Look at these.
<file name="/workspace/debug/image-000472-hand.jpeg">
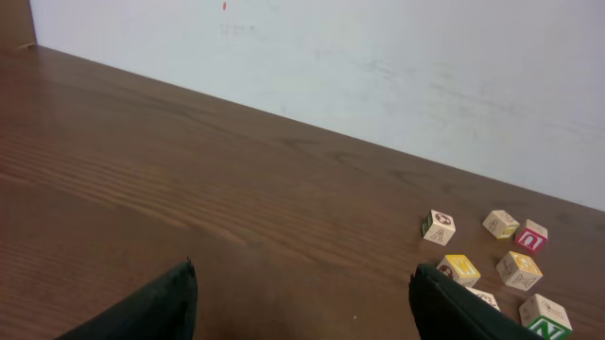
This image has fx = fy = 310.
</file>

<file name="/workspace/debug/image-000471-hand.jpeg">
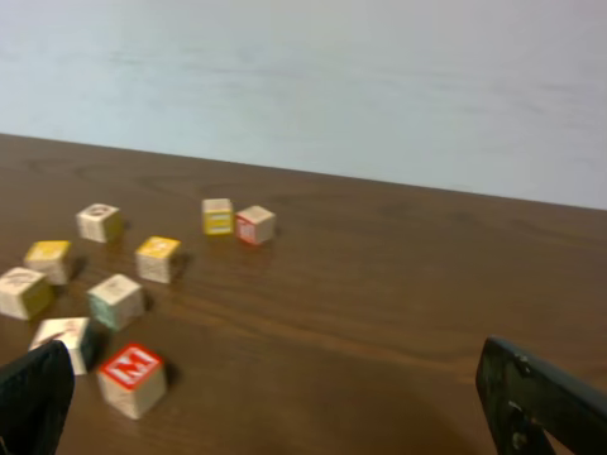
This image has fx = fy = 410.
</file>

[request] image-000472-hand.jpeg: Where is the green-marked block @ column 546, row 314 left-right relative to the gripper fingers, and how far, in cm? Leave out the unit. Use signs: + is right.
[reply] +24.2
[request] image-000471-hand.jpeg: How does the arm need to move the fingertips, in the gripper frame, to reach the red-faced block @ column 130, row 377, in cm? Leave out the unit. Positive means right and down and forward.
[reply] -8.7, +12.5, +12.4
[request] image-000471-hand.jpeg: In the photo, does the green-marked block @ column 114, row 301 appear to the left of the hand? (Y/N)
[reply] Y
